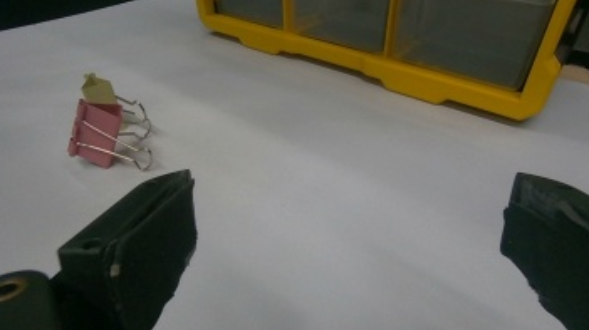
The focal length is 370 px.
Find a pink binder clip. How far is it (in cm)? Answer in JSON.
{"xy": [98, 118], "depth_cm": 24.2}
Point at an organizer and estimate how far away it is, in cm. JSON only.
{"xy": [448, 32], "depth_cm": 29.4}
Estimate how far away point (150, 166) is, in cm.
25.9
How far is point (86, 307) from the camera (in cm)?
6.5
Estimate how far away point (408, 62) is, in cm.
32.9
